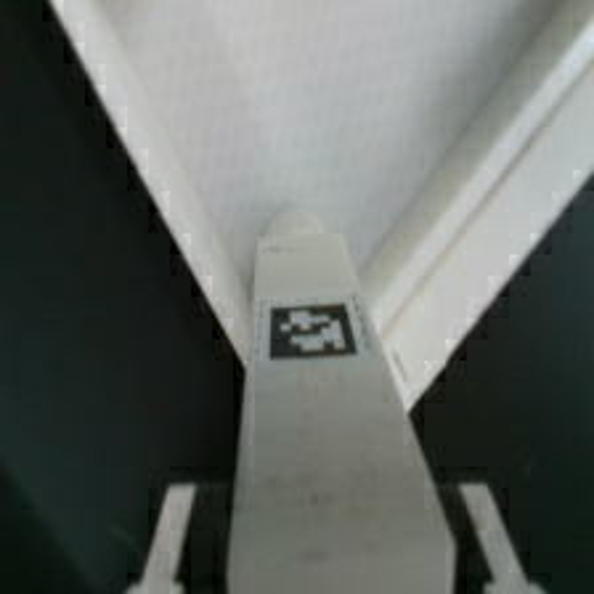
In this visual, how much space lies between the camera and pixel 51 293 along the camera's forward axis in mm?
175

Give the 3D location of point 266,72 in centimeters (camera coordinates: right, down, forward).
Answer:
(-1.4, -4.9, 16.8)

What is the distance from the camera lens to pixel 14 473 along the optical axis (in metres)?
0.188

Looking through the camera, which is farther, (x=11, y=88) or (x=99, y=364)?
(x=99, y=364)

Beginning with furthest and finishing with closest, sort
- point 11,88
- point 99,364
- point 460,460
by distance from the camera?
point 460,460 > point 99,364 > point 11,88

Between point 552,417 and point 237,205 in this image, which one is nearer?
point 237,205

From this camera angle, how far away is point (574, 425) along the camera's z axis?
21.8cm

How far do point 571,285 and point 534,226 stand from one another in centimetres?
5.7

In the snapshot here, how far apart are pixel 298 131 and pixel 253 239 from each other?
0.105 ft

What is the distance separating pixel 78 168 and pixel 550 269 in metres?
0.211

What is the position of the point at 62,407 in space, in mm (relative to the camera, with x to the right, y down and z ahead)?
(-105, 28, 185)

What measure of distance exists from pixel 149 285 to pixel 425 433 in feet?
0.447

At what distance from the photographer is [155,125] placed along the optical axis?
16.0 centimetres

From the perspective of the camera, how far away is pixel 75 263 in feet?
0.572

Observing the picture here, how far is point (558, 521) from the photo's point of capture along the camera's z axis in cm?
22.8

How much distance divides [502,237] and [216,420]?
0.130m

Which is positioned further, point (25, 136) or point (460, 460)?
point (460, 460)

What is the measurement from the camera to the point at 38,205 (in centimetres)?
16.9

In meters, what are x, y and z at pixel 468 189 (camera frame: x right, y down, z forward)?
(0.063, -0.022, 0.159)

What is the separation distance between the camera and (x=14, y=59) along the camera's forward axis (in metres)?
0.158

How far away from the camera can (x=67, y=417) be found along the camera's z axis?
0.186m

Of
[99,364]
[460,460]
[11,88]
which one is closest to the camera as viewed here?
[11,88]
